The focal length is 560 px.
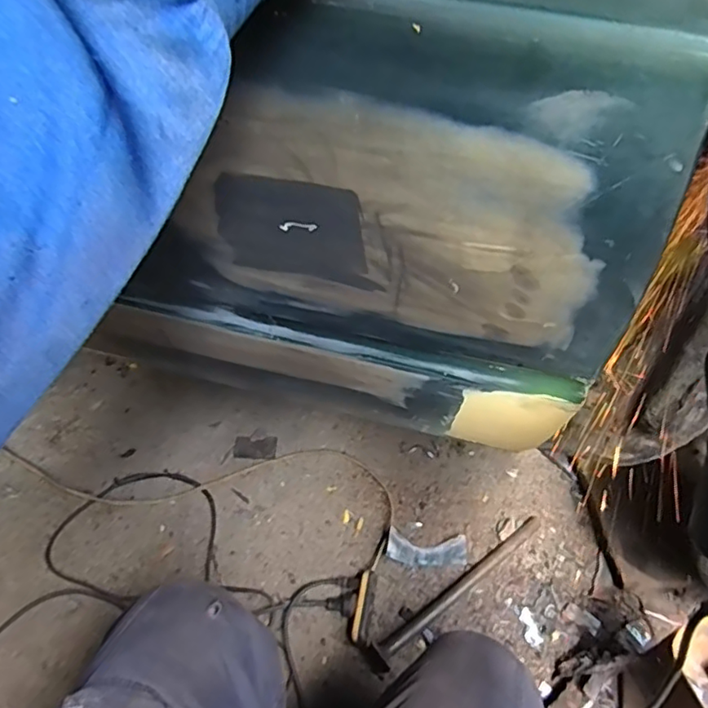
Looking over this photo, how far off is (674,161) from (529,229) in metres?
0.086

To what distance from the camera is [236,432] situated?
1.190 metres

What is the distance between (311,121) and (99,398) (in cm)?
109.6

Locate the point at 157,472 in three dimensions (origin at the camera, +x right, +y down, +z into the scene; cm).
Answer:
(-37.5, 23.1, 113.2)

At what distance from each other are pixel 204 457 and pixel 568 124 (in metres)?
1.010

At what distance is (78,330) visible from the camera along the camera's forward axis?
23.9 cm

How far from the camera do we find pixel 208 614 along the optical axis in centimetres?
69.1

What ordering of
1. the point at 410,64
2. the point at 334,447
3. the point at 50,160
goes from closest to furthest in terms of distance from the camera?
1. the point at 50,160
2. the point at 410,64
3. the point at 334,447

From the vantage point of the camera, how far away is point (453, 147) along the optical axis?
319 mm

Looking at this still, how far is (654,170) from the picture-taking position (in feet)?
0.948

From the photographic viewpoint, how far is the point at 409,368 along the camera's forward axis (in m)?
0.496

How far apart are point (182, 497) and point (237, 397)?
9.59 inches

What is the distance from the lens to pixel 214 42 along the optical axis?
0.220m

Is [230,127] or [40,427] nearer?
[230,127]

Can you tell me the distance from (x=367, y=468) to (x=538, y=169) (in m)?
0.877

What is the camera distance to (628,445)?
1.979 ft

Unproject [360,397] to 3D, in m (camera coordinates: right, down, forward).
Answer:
(0.008, 0.045, 0.583)

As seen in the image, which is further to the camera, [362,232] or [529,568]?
[529,568]

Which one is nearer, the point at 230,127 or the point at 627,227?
the point at 627,227

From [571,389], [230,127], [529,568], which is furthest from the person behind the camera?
[529,568]

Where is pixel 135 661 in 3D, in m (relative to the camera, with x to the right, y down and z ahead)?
(-0.227, 0.324, 0.615)

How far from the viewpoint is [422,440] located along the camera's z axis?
1148mm

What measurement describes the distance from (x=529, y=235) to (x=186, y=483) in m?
0.939
